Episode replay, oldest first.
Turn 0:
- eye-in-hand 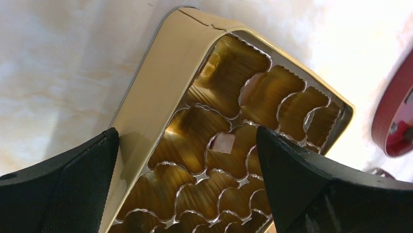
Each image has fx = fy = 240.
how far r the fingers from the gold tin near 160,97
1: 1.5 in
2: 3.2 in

1: 1.5 in

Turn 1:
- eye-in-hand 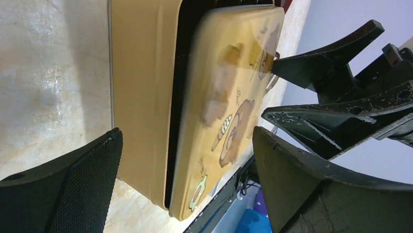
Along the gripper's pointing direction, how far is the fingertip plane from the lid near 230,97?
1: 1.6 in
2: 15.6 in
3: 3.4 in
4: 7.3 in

1: 1.6 in

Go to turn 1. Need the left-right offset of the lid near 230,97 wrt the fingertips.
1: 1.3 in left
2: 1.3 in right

2: 1.3 in right

